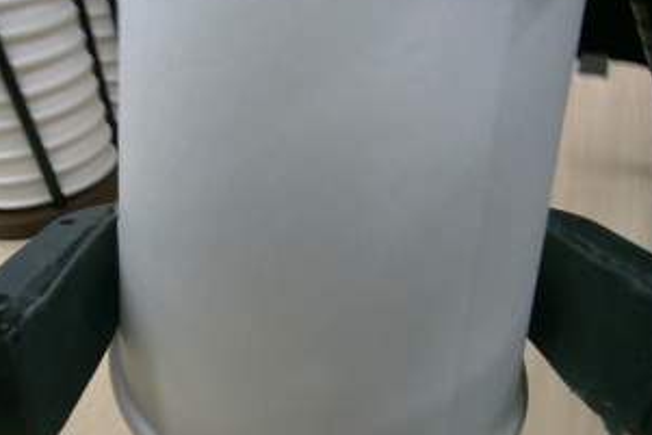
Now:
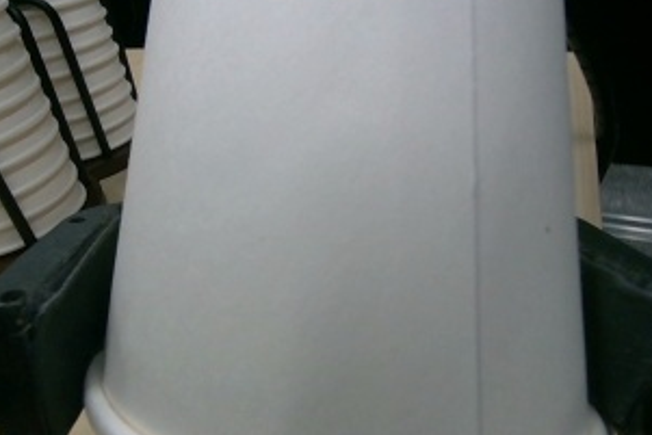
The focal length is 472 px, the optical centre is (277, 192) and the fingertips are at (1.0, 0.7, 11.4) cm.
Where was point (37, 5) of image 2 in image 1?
out of view
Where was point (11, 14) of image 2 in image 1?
out of view
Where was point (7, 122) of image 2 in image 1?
[47, 72]
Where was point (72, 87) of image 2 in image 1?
[114, 48]
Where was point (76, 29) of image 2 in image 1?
out of view
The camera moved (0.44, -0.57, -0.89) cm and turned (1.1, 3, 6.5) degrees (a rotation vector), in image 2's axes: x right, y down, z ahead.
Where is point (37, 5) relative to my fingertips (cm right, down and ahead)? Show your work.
Same point in image 1: out of view, so can't triangulate
Depth by eye ≈ 27.5 cm
Right of the camera ≈ -14.1 cm
Down from the camera ≈ -11.1 cm
Offset = (right, down, depth) - fingertips = (-14.1, -11.1, 27.5) - (1.0, 0.7, 11.4) = (-15.1, -11.8, 16.1) cm
Between the fingers? no
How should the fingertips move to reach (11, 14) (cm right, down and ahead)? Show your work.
Same point in image 1: out of view, so can't triangulate
Depth by eye ≈ 25.1 cm
Right of the camera ≈ -14.3 cm
Down from the camera ≈ -9.6 cm
Offset = (right, down, depth) - fingertips = (-14.3, -9.6, 25.1) - (1.0, 0.7, 11.4) = (-15.3, -10.3, 13.7) cm
Between the fingers? no
